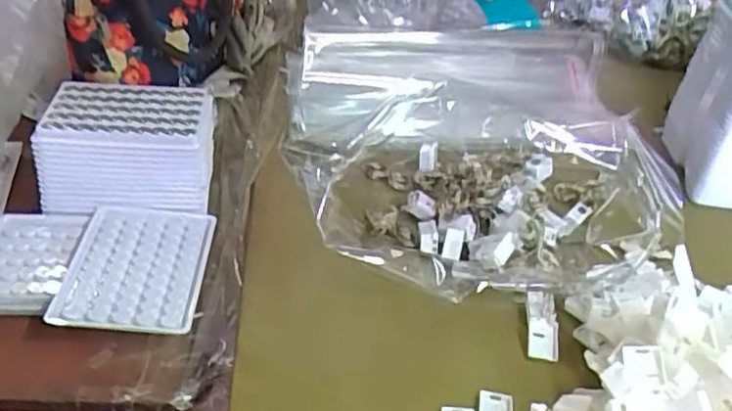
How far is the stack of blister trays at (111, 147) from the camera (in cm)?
56.4
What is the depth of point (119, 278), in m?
0.496
